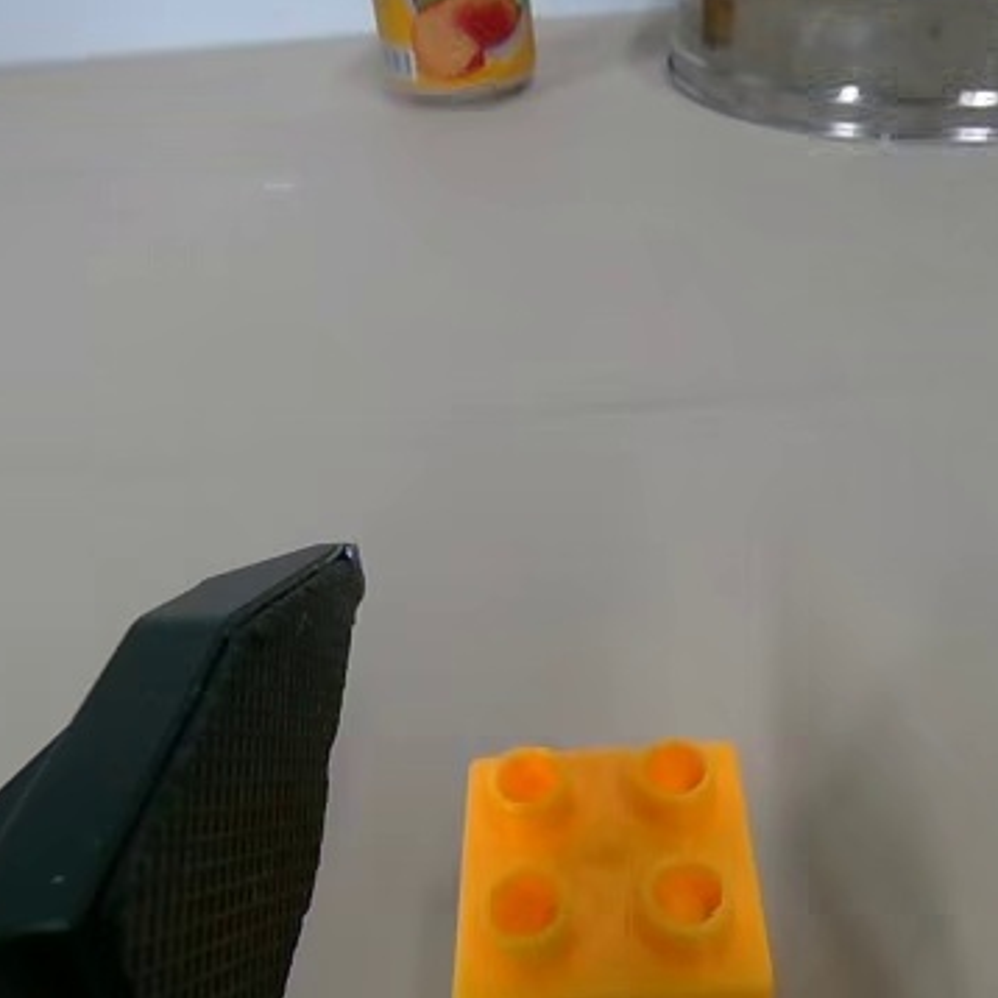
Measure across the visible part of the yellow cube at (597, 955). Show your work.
Actual size: about 3.2 cm
Edge pixels: (455, 964), (767, 946)
Size in the image = sqrt((767 - 455)^2 + (964 - 946)^2) = 313 px
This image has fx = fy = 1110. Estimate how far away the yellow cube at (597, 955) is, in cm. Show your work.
Distance = focal length * actual size / size in the image = 1110 * 3.2 / 313 = 11.3 cm
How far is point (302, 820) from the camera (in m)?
0.08
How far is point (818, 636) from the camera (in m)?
0.19
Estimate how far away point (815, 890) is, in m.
0.15
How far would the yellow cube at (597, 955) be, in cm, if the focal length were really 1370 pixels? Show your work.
Distance = focal length * actual size / size in the image = 1370 * 3.2 / 313 = 14.0 cm
